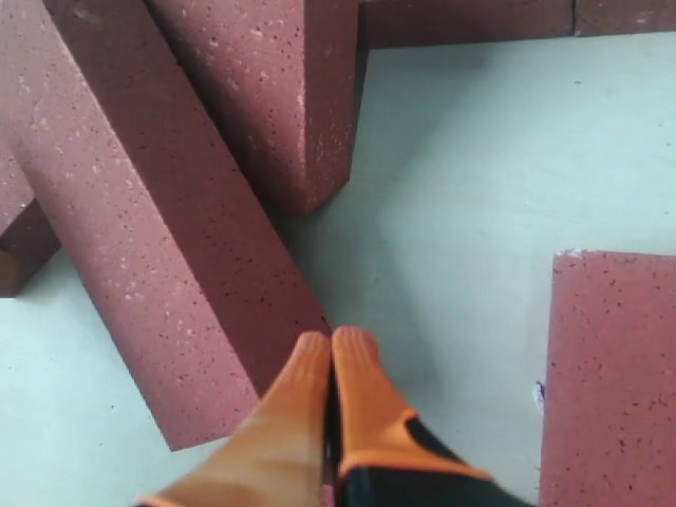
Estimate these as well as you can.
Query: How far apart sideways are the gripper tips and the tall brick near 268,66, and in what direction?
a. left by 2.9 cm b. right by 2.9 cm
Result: a.
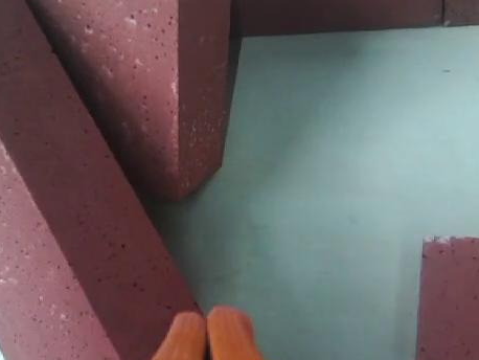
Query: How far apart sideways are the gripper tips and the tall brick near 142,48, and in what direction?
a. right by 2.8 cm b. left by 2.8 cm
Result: b.
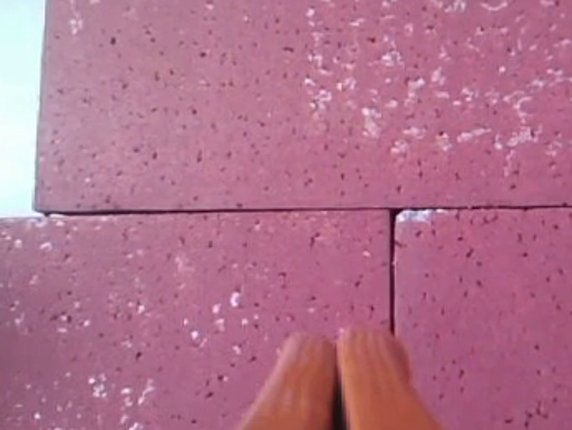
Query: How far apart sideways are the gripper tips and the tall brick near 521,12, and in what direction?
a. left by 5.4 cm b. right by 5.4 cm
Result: b.
